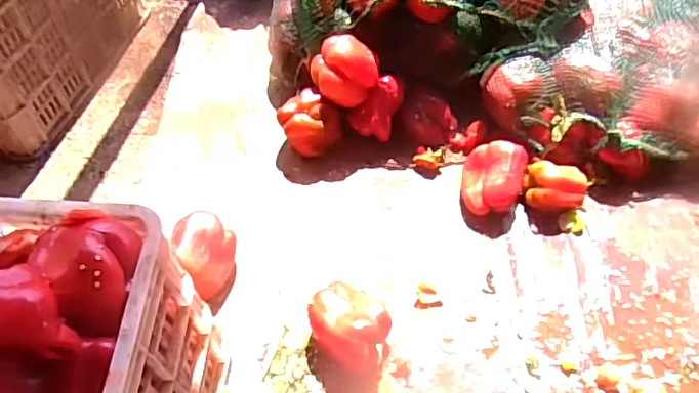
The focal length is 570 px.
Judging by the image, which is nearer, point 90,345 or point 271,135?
point 90,345

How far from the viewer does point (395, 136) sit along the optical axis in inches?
39.61

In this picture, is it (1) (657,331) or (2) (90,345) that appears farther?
(1) (657,331)

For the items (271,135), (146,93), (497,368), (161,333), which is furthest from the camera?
(146,93)

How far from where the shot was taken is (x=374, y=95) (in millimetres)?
971

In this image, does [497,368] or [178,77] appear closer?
[497,368]

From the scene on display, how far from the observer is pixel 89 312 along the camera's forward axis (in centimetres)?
49.4

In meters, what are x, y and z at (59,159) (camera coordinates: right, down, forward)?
(-0.537, -0.069, 1.061)

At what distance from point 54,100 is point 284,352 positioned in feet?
2.277

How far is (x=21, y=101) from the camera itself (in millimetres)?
1004

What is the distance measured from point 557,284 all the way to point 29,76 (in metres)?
0.959

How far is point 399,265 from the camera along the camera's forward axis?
86.6 centimetres

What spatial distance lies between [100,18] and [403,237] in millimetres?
802

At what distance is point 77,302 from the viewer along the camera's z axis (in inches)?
19.33

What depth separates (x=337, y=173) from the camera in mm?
998

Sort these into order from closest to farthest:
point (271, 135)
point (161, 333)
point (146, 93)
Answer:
point (161, 333) < point (271, 135) < point (146, 93)

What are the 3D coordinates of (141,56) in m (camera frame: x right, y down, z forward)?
(-0.451, -0.304, 1.243)

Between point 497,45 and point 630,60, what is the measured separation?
0.215 meters

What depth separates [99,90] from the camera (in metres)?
1.190

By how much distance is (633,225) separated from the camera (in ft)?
3.034

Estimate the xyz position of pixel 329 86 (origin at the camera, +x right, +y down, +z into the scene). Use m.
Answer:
(-0.033, -0.180, 0.935)

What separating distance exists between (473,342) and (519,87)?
42.4 centimetres

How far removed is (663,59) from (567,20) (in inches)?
6.64
